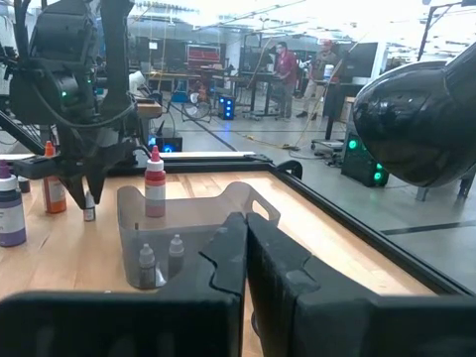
If the photo were rotated 90 degrees counterclockwise, would the red-capped bottle at (155, 173) appear below or above the purple bottle at (5, 194)? Above.
Taking error as where the robot ended minus where it should be, in image x increasing rightward: if it should be at the red-capped bottle at (155, 173) but ended at the purple bottle at (5, 194), is the error negative or positive? Negative.
